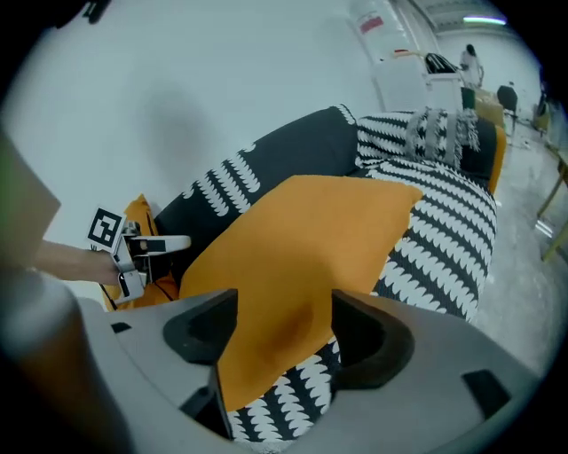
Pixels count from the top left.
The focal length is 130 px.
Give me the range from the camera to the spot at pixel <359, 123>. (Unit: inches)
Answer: 18.8 in
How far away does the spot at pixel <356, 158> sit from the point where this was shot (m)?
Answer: 0.545 m
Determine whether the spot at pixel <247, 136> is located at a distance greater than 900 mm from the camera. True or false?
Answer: false
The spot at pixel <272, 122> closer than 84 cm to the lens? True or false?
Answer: true
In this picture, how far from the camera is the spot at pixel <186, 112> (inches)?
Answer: 13.0 in
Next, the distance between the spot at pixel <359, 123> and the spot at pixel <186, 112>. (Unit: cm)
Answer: 70.6 cm
